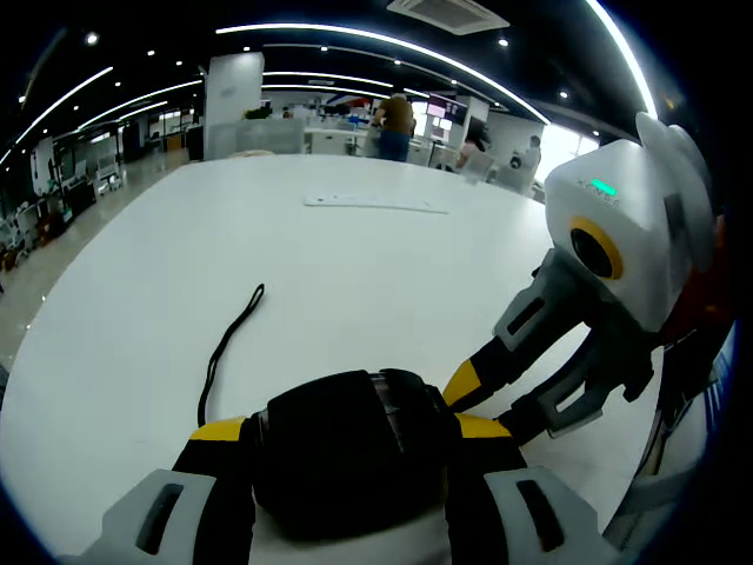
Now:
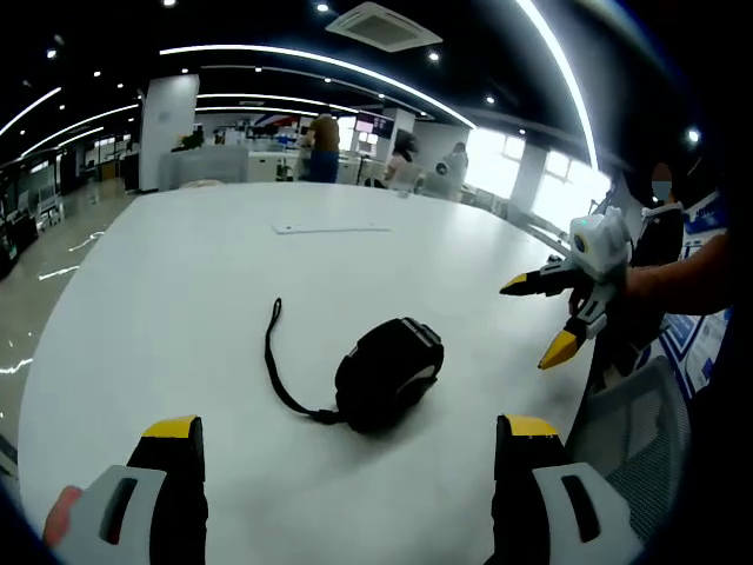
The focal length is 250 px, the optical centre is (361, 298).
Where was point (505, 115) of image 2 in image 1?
[579, 114]
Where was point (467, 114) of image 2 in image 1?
[541, 108]
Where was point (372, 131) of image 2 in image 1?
[444, 116]
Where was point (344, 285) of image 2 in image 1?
[360, 274]
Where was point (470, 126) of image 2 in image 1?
[544, 121]
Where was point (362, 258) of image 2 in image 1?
[400, 242]
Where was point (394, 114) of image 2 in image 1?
[468, 102]
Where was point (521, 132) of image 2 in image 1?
[595, 133]
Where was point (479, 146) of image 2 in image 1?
[551, 143]
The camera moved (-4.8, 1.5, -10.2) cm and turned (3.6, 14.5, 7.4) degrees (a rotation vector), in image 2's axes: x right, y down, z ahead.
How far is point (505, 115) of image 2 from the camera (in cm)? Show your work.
Match in image 1: (579, 114)
Lens distortion: too large to triangulate
Estimated depth ≈ 355.0 cm
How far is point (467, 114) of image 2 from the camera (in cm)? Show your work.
Match in image 1: (541, 108)
Lens distortion: too large to triangulate
Estimated depth ≈ 429.1 cm
